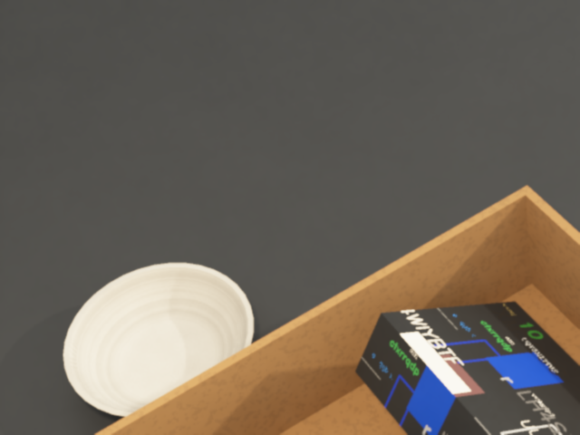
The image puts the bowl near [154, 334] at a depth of 0.821 m.
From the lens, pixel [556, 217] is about 0.735 m away.
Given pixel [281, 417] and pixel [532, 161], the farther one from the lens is pixel [532, 161].
